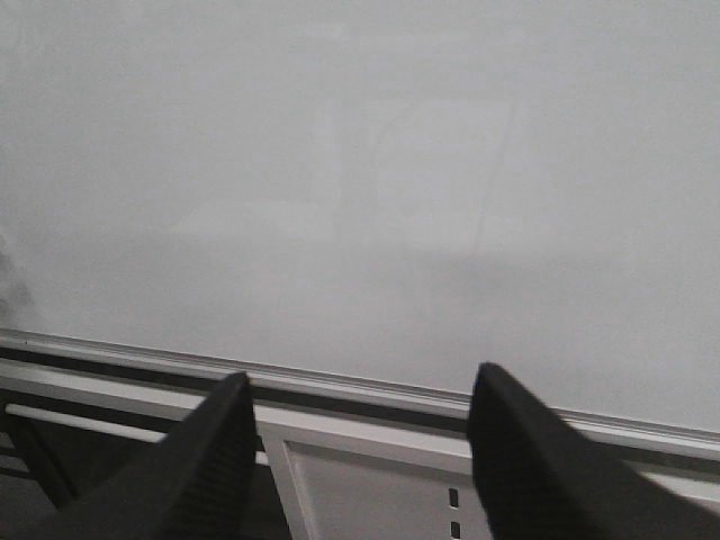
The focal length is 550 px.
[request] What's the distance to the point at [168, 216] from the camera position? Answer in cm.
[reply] 37.2 centimeters
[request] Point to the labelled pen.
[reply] not in view
